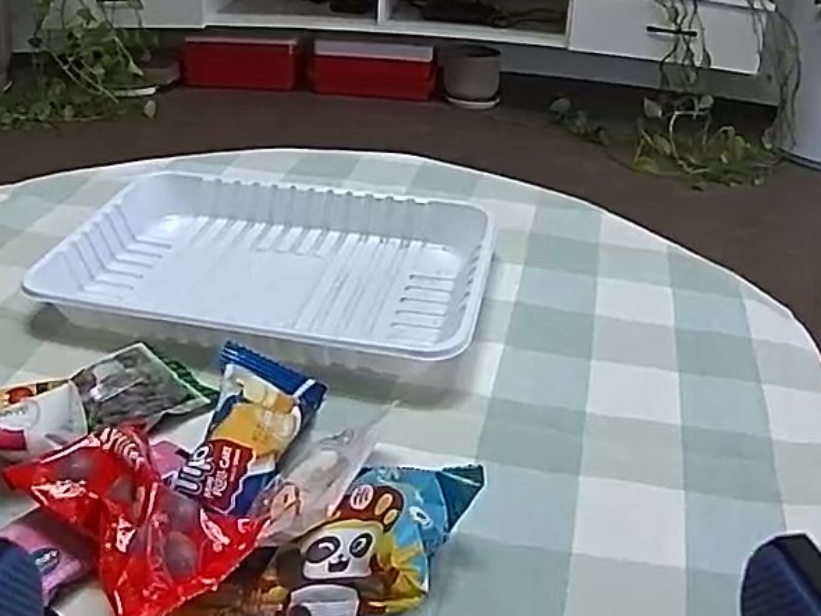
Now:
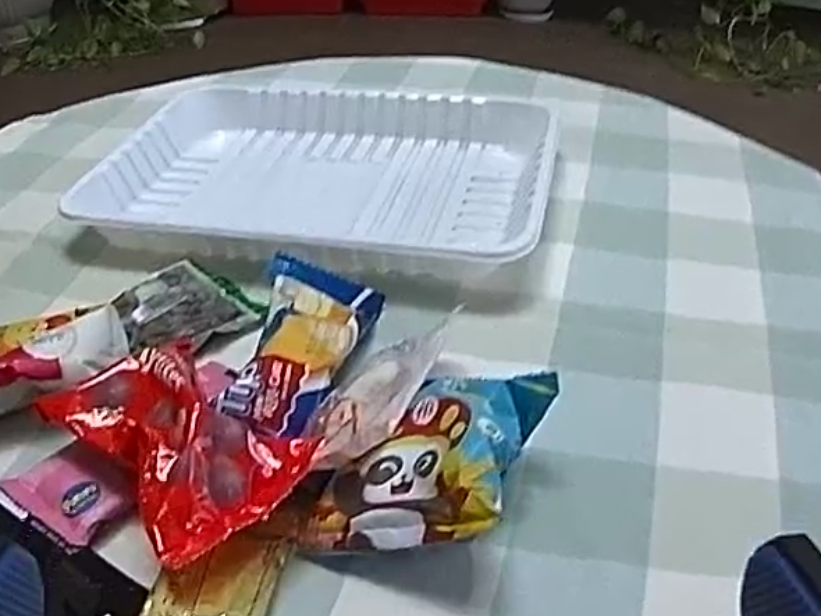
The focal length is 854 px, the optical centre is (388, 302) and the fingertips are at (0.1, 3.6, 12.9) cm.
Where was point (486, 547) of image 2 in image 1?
out of view
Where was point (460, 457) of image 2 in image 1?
[392, 540]
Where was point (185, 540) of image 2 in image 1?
[142, 605]
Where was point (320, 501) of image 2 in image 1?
[263, 575]
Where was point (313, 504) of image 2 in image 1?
[257, 577]
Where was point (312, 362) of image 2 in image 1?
[258, 447]
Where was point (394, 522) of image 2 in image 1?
[331, 596]
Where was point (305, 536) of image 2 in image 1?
[249, 606]
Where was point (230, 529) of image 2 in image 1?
[183, 597]
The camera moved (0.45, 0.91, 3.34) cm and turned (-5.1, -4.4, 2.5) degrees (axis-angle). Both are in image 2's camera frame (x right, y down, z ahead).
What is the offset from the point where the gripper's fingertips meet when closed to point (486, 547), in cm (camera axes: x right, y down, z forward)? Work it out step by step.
In image 1: out of view, so can't triangulate
Depth ≈ 31.1 cm
Right of the camera ≈ 3.7 cm
Down from the camera ≈ 9.2 cm
From the fingertips = (right, down, depth) - fingertips = (3.7, 9.2, 31.1) - (0.1, 3.6, 12.9) = (3.6, 5.6, 18.2) cm
Would the fingertips close on that exact spot? no
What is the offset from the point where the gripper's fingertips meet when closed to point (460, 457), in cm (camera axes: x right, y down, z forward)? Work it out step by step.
In image 1: (392, 540)
Lens distortion: small
With the camera's turn undone = (392, 540) rotated by (5.1, 4.4, -2.5) degrees = (466, 459)
Disparity in x = 466 - 460 = 6 px, too small to triangulate
Depth ≈ 28.8 cm
Right of the camera = (x - centre x) × depth / focal length = (460 - 388) × 28.8 / 854 = 2.4 cm
Down from the camera = (y - centre y) × depth / focal length = (457 - 302) × 28.8 / 854 = 5.2 cm
From the fingertips = (right, down, depth) - fingertips = (2.4, 5.2, 28.8) - (0.1, 3.6, 12.9) = (2.3, 1.6, 15.9) cm
Would the fingertips close on that exact spot? no
